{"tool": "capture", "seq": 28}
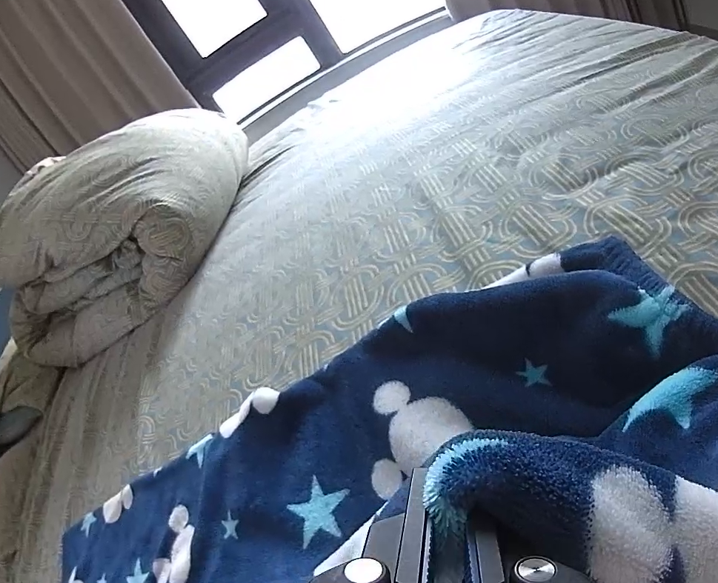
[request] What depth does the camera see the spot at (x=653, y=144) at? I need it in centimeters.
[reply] 39.5cm
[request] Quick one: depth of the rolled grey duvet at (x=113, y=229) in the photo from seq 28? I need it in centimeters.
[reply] 78.4cm
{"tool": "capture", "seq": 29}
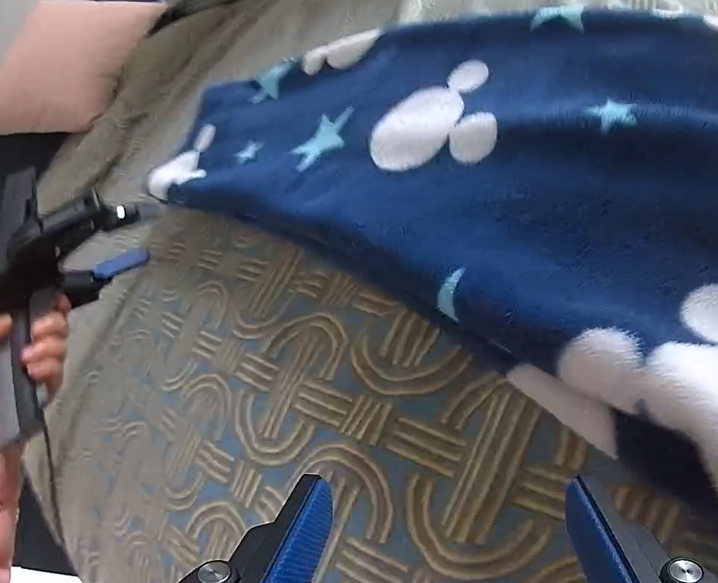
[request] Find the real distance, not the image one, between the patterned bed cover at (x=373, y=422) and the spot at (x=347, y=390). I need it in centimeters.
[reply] 2.4cm
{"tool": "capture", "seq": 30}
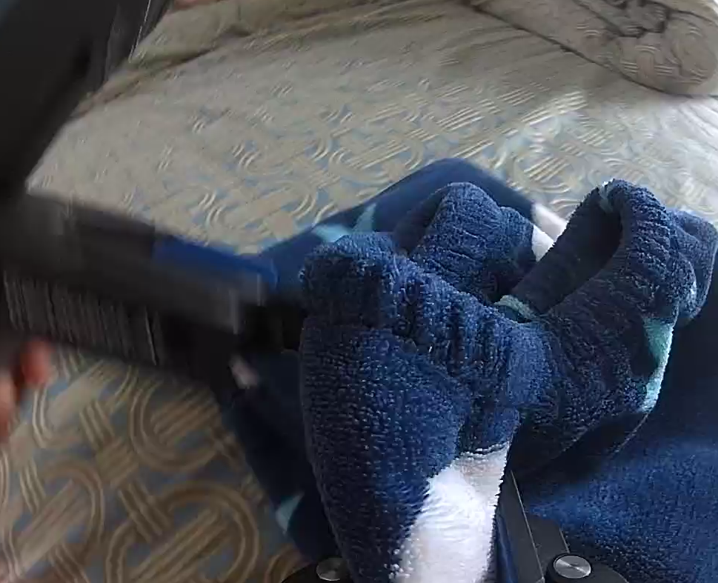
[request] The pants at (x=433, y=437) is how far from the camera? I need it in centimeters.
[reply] 8.4cm
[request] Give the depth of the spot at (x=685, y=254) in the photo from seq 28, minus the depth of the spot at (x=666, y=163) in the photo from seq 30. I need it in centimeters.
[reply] -15.8cm
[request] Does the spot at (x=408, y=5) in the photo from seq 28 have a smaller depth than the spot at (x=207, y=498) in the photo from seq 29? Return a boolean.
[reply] false
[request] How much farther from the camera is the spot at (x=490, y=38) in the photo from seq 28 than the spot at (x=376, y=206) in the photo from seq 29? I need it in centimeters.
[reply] 73.6cm
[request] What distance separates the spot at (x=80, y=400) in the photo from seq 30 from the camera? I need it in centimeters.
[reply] 24.2cm
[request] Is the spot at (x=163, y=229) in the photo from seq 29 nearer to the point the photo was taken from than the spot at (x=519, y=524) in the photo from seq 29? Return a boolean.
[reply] false
